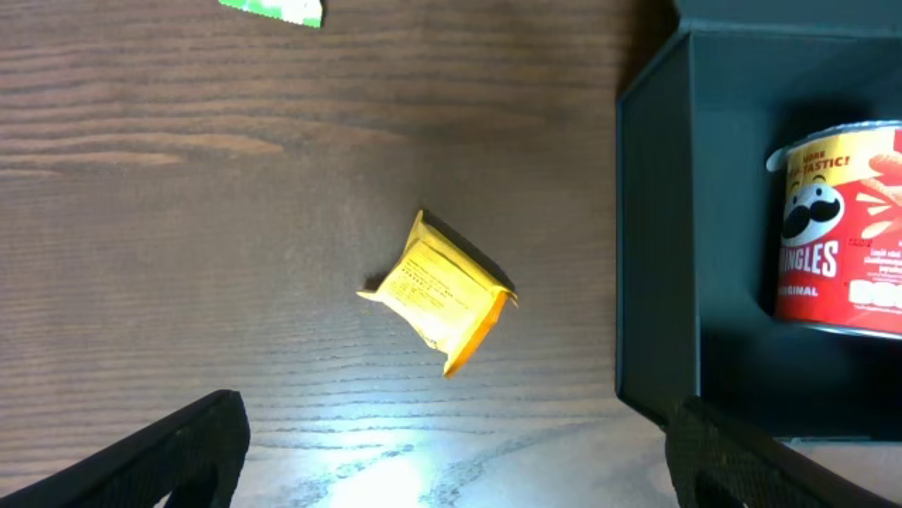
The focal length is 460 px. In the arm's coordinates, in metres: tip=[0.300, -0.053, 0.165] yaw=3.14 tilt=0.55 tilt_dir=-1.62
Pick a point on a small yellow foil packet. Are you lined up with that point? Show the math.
Small yellow foil packet: at (440, 289)
Spot straight below the gripper: (443, 344)
Error right in the image ≈ -0.002 m
Error up in the image ≈ 0.029 m
Image right, in the arm's axes = (cos(yaw), sin(yaw)) = (cos(3.14), sin(3.14)) = (-1.000, 0.002)
Image up, in the arm's axes = (-sin(yaw), cos(yaw)) = (-0.002, -1.000)
Move = error right · image right + error up · image up = -0.002 · (-1.000, 0.002) + 0.029 · (-0.002, -1.000) = (0.002, -0.029) m
Target = tip + move = (0.300, -0.053) + (0.002, -0.029) = (0.302, -0.082) m
Distance to move = √(0.002² + (-0.029)²) = 0.029 m
Lined up (within 0.02 m)? 0.029 ≥ 0.02, so no
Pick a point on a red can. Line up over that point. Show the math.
Red can: at (840, 232)
Spot straight below the gripper: (443, 344)
Error right in the image ≈ 0.191 m
Error up in the image ≈ 0.058 m
Image right, in the arm's axes = (cos(yaw), sin(yaw)) = (cos(3.14), sin(3.14)) = (-1.000, 0.002)
Image up, in the arm's axes = (-sin(yaw), cos(yaw)) = (-0.002, -1.000)
Move = error right · image right + error up · image up = 0.191 · (-1.000, 0.002) + 0.058 · (-0.002, -1.000) = (-0.191, -0.058) m
Target = tip + move = (0.300, -0.053) + (-0.191, -0.058) = (0.109, -0.111) m
Distance to move = √((-0.191)² + (-0.058)²) = 0.200 m
Lined up to begin with (within 0.02 m)? 0.200 ≥ 0.02, so no
